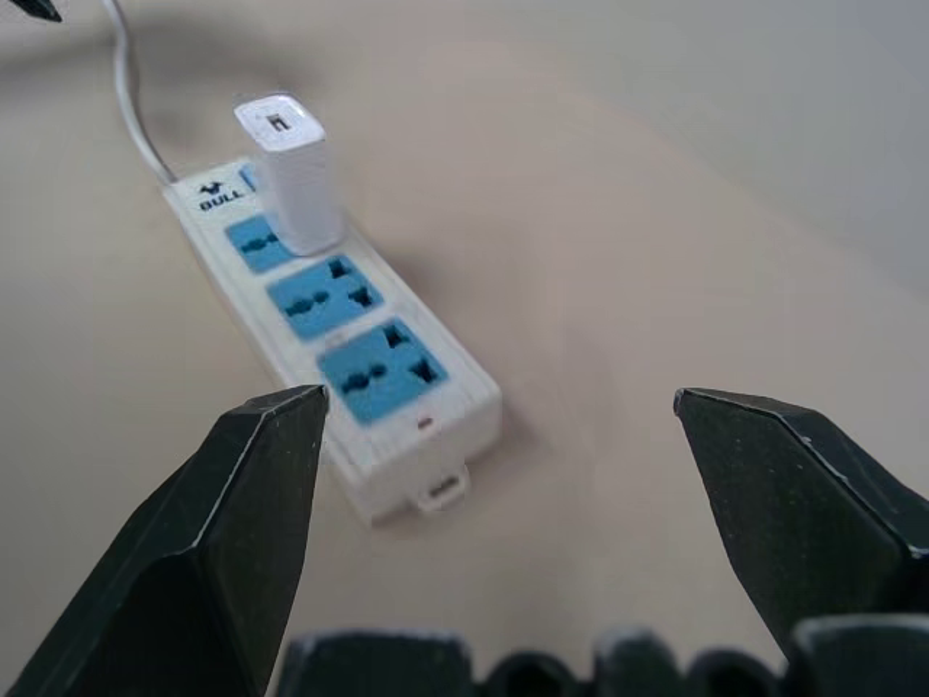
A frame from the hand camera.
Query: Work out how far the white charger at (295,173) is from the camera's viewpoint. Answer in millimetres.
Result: around 205 mm
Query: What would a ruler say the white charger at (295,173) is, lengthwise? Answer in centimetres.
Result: around 6.1 cm
